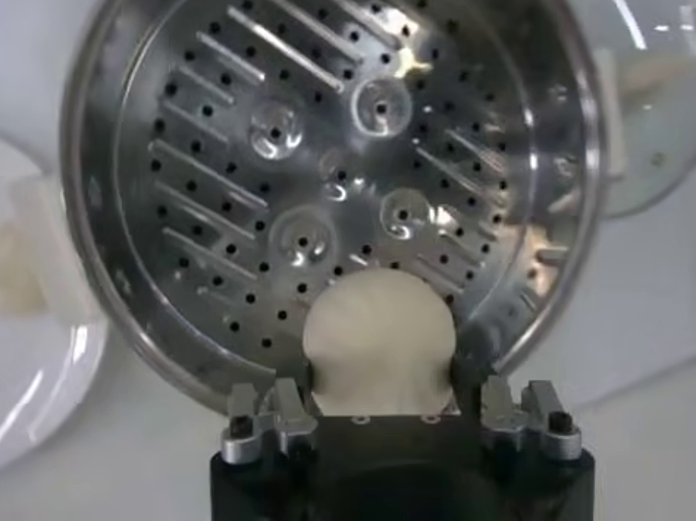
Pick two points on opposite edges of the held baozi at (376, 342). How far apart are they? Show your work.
Real span: about 7.4 cm
Endpoints: (303, 342), (454, 342)
Apparent span = 454 - 303 = 151 px
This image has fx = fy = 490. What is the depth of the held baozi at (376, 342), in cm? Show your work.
Depth = focal length * real span / apparent span = 490 * 7.4 / 151 = 24.0 cm
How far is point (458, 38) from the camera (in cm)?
33.0
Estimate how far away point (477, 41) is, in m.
0.330
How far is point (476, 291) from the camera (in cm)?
35.1
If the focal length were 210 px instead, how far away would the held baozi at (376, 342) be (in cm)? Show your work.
Depth = focal length * real span / apparent span = 210 * 7.4 / 151 = 10.3 cm
